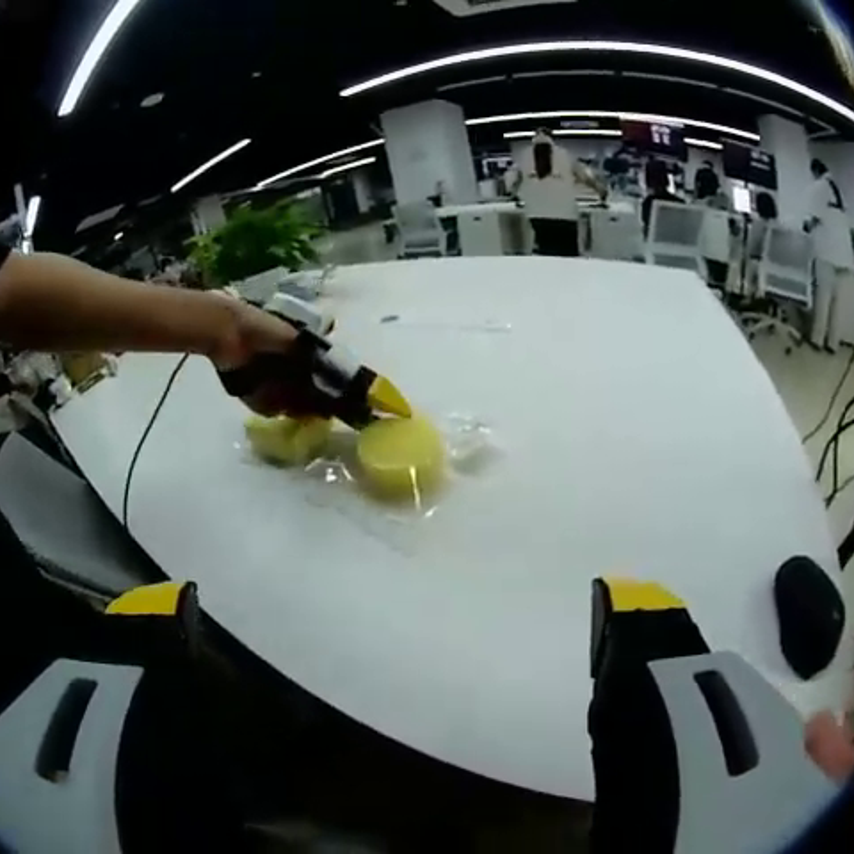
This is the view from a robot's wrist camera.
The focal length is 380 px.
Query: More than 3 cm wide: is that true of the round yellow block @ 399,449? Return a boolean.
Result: true
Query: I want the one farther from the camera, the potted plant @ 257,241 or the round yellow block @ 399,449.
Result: the potted plant
